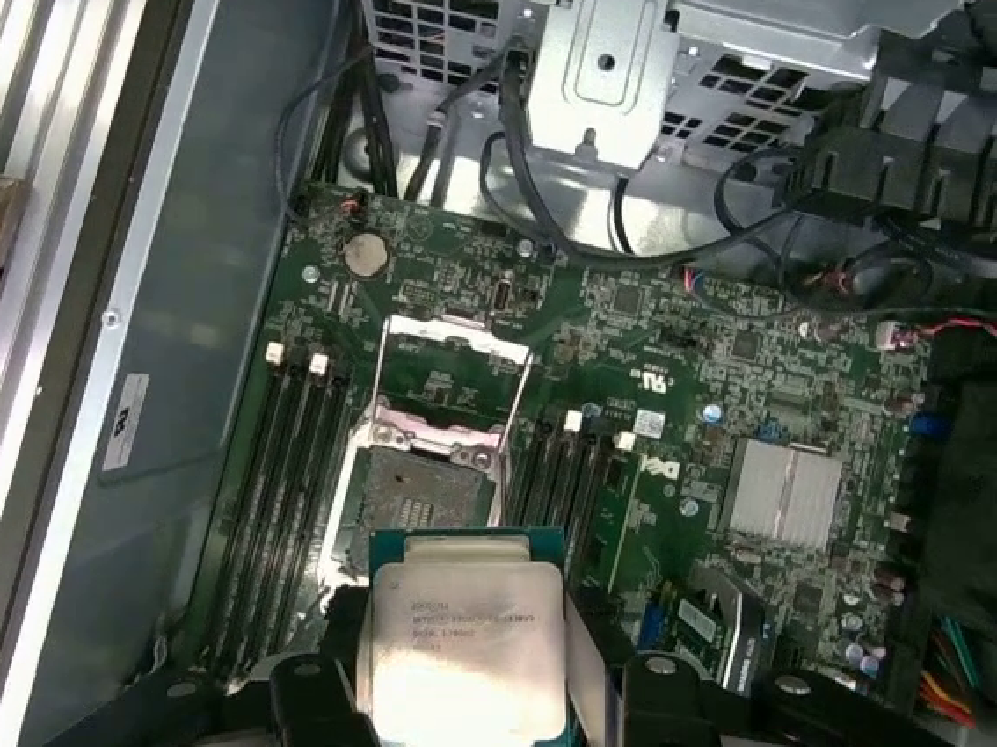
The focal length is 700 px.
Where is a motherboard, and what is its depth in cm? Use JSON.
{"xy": [447, 375], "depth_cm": 32.3}
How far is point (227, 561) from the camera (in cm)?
31.6
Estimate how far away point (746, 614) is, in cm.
24.8
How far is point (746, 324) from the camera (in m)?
0.322
